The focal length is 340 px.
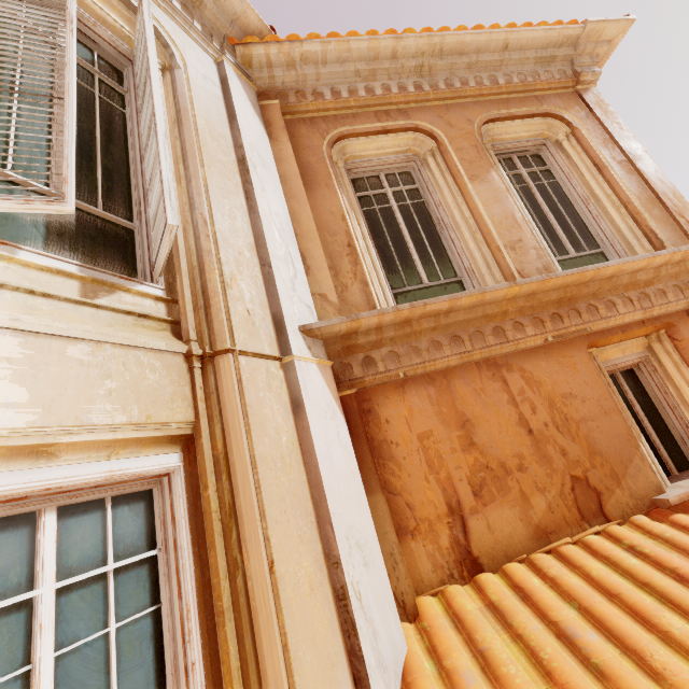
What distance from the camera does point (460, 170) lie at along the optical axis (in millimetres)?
4594

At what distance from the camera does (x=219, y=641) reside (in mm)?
1713

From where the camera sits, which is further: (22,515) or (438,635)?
(438,635)

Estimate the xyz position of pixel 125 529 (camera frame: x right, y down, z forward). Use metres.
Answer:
(-1.16, 0.98, 1.83)

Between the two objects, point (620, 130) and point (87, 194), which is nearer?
point (87, 194)

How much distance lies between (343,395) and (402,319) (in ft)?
2.98

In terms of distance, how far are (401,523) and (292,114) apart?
16.8 ft

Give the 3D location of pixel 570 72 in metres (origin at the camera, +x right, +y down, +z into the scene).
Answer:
(3.56, -4.29, 5.44)

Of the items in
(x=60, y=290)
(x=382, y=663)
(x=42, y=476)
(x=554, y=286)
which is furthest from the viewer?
(x=554, y=286)

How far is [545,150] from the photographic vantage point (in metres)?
5.48

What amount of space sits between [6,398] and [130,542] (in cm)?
95

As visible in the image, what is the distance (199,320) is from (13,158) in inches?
58.1

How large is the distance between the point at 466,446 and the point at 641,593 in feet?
4.94

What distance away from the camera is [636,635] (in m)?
2.18

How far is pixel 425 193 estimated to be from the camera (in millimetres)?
4922

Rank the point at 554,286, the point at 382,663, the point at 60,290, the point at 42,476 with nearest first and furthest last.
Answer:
the point at 42,476
the point at 60,290
the point at 382,663
the point at 554,286

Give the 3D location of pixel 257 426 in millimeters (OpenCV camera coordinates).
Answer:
(-569, 541, 2264)

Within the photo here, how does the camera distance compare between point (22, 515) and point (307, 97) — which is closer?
point (22, 515)

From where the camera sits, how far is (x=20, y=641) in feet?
4.56

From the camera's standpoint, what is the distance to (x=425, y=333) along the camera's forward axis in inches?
139

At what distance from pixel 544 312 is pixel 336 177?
296 cm

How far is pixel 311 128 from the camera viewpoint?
465 cm

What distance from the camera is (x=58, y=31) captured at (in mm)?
2314
